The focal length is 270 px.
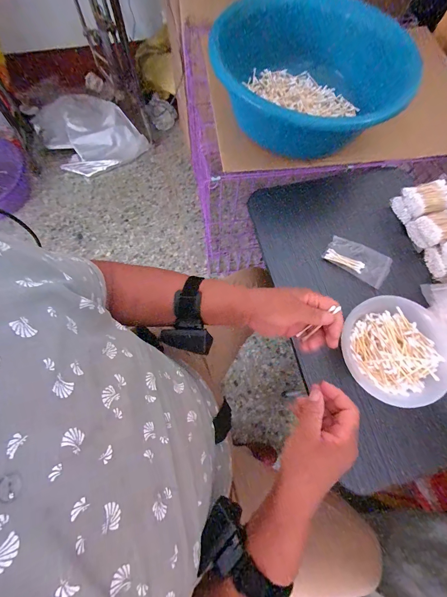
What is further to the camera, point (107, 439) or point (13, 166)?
point (13, 166)

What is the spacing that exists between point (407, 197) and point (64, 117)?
1290 mm

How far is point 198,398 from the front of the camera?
34.8 cm

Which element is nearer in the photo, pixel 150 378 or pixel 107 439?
pixel 107 439

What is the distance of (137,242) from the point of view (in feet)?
3.56

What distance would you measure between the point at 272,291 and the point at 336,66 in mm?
664

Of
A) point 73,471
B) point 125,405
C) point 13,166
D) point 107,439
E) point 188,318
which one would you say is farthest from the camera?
point 13,166

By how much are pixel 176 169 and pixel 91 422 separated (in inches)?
47.14

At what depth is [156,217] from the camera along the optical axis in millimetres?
1128

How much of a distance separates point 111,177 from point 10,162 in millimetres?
400

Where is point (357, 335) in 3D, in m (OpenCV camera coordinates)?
(0.218, 0.060, 0.442)

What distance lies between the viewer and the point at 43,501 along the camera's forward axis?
0.532 feet

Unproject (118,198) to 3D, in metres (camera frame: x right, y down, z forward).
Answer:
(-0.444, -0.419, 1.144)

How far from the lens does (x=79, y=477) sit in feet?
0.60

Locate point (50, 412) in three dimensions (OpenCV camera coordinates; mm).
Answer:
(-117, 77, 183)

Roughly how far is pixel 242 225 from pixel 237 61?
22.41 inches

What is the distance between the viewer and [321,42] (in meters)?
0.64

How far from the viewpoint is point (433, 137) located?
786 millimetres

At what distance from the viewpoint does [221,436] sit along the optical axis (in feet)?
1.21

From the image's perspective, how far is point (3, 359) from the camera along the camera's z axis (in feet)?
0.57

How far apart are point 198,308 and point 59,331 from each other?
7.40 inches

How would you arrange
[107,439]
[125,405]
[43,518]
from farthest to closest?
[125,405], [107,439], [43,518]
